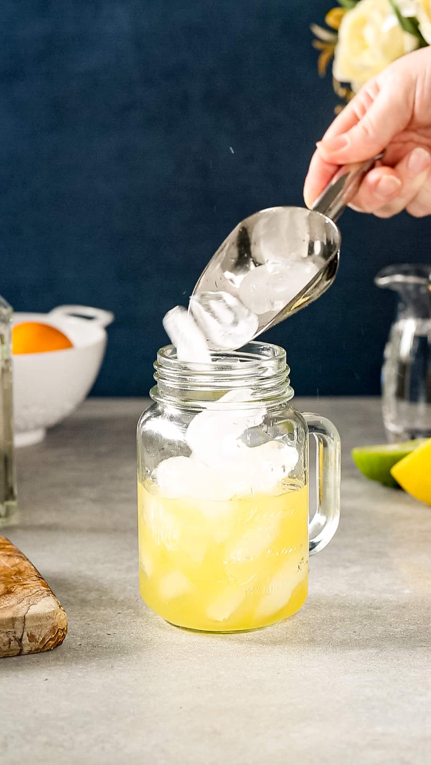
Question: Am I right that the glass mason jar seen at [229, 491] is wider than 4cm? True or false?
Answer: True.

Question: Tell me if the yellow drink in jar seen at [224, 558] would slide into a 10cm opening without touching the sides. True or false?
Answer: True.

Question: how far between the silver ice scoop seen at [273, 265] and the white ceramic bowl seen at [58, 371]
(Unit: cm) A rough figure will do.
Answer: About 25cm.

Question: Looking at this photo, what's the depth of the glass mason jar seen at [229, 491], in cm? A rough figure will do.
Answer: It's 56cm away.

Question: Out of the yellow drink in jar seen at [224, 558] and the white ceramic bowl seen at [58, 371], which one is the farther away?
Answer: The white ceramic bowl sits farther back.

